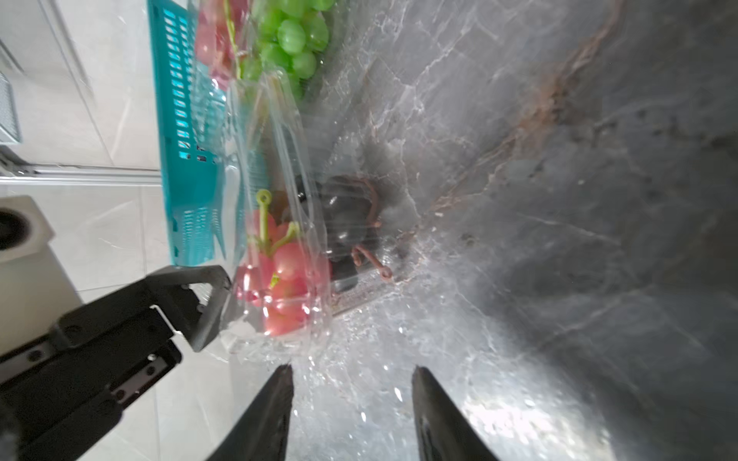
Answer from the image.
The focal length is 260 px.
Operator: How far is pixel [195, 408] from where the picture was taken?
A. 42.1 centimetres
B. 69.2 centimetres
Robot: B
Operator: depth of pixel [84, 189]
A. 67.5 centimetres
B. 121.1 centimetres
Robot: A
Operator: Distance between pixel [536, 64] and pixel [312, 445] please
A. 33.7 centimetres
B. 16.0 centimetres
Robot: A
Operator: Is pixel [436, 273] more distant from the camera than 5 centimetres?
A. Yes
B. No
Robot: A
